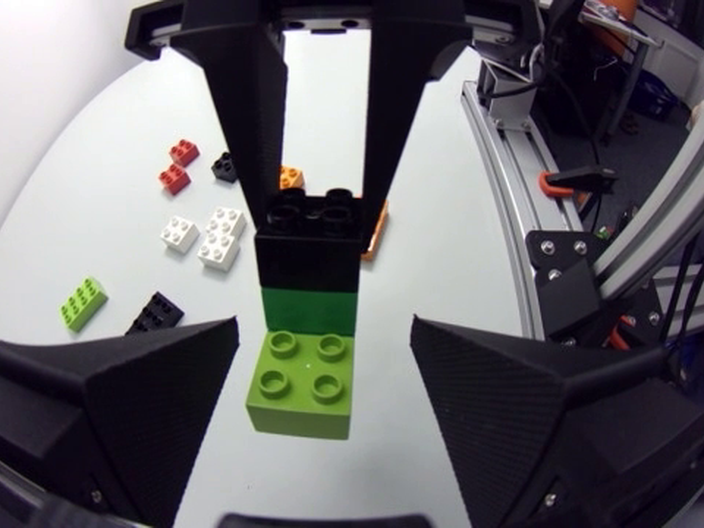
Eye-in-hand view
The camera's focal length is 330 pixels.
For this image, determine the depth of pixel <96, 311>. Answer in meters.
0.298
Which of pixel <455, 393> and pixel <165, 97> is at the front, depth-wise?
pixel <455, 393>
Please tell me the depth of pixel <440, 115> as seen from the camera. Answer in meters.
0.430
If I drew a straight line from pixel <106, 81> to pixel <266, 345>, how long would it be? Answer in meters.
1.047
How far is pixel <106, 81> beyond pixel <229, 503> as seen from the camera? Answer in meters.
0.460
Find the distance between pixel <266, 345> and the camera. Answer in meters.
0.108
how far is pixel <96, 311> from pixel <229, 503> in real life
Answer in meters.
0.257
